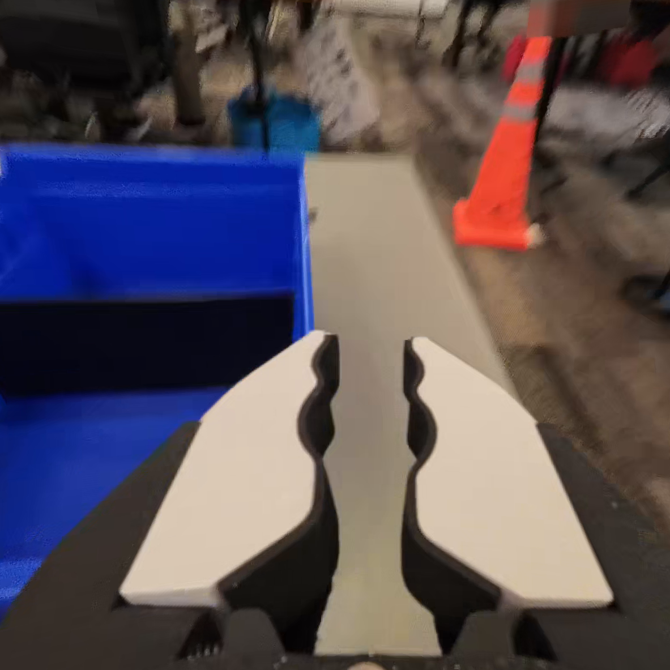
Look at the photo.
**Question:** Is pixel (473,565) out past 0.03 metres from the camera?
**Answer:** yep

**Question:** Is pixel (615,281) more than 0.8 metres from where the picture was taken?
**Answer:** yep

**Question:** Quick one: depth of pixel (291,78)? (Unit: m)
**Answer:** 3.63 metres

**Question:** Given pixel (508,363) and pixel (603,572), return the one closer to the camera.
**Answer:** pixel (603,572)

**Question:** So how far away from us is pixel (50,232) in this picture? (Unit: m)
**Answer:** 0.38 metres

**Question:** What's the 3D distance pixel (50,232) to pixel (473,565)? (Unit: m)
**Answer:** 0.41 metres

